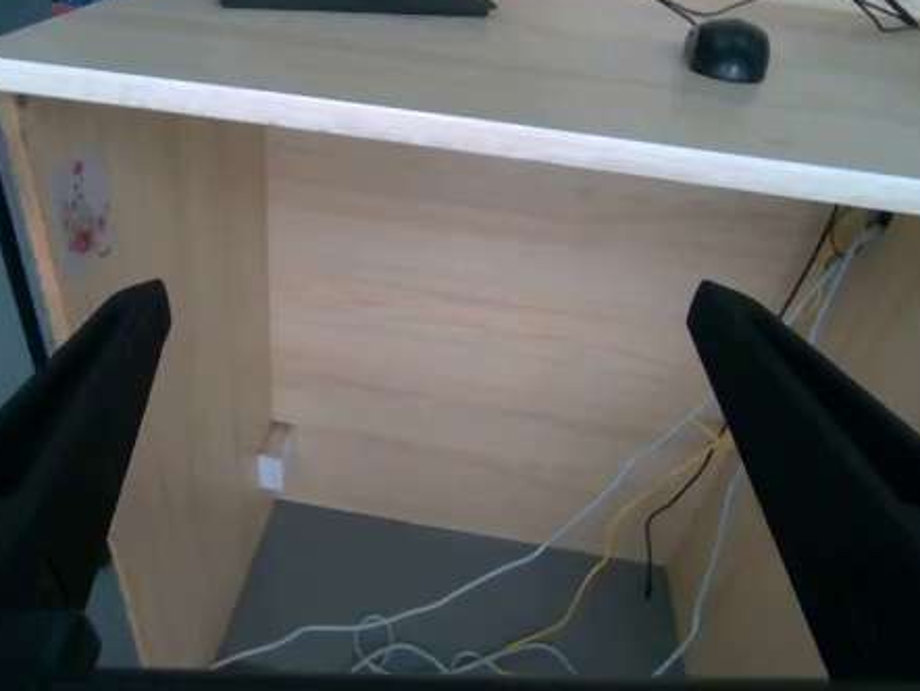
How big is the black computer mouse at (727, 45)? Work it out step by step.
Real span: about 4.2 cm
Opposite edges: (727, 19), (727, 80)
Span in the image = 80 - 19 = 61 px
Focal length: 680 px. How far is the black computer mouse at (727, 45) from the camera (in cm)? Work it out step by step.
Distance = focal length * real span / span in the image = 680 * 4.2 / 61 = 46.8 cm
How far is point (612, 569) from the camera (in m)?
1.16
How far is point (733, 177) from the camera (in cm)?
33.7
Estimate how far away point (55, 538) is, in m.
0.08
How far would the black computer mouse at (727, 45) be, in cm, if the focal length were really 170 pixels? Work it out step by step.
Distance = focal length * real span / span in the image = 170 * 4.2 / 61 = 11.7 cm
